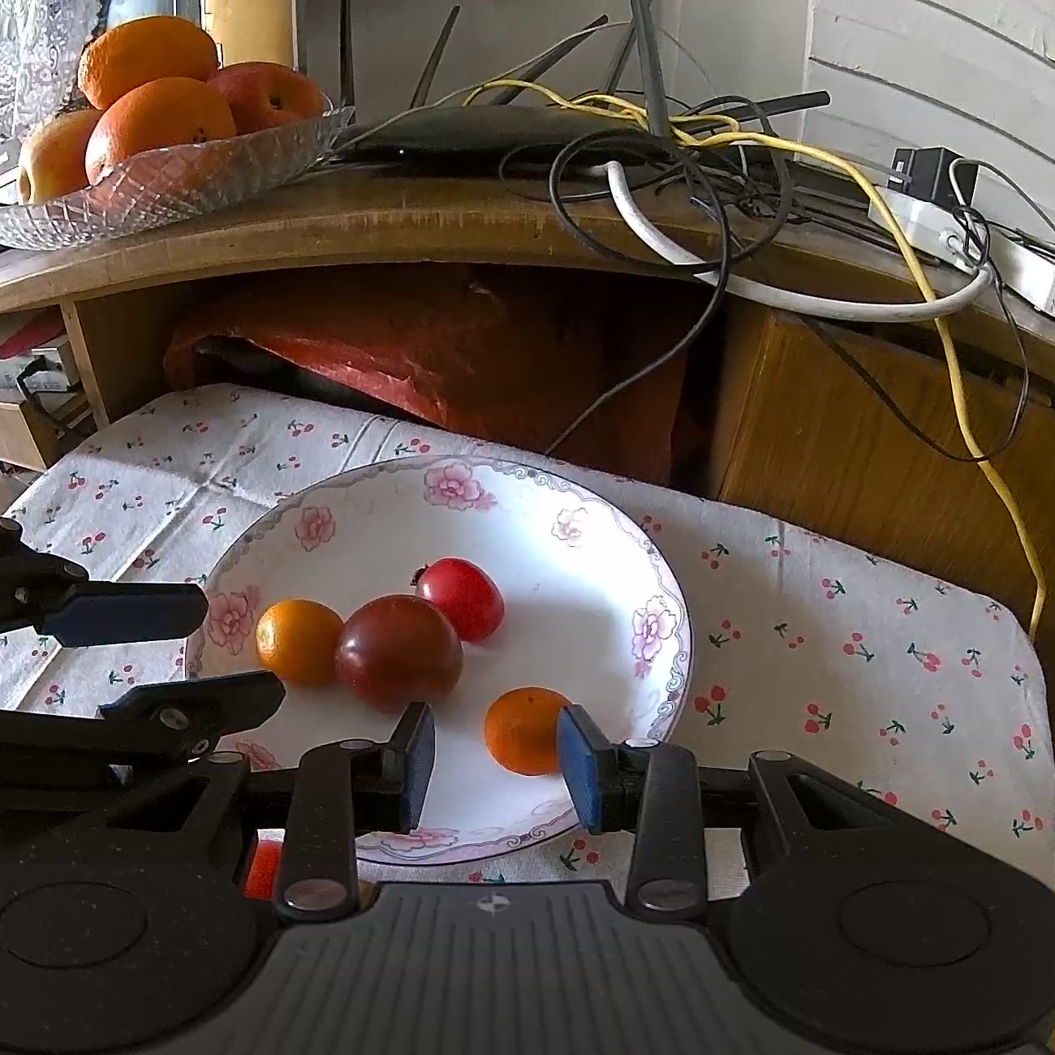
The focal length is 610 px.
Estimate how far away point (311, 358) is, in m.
0.333
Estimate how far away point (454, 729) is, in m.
0.205
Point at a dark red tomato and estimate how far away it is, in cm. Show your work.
Pixel: (450, 583)
Endpoints: (432, 563), (495, 630)
Size in pixels = √((495 - 432)² + (630 - 563)²) = 92 px
True size ≈ 3.4 cm
Depth = focal length × true size / size in pixels = 610 × 3.4 / 92 = 22.5 cm
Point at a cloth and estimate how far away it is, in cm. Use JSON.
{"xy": [906, 682], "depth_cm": 21.1}
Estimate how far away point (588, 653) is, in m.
0.225
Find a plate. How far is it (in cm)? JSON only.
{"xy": [595, 628], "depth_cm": 23.1}
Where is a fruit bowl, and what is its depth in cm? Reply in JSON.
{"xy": [170, 184], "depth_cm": 20.7}
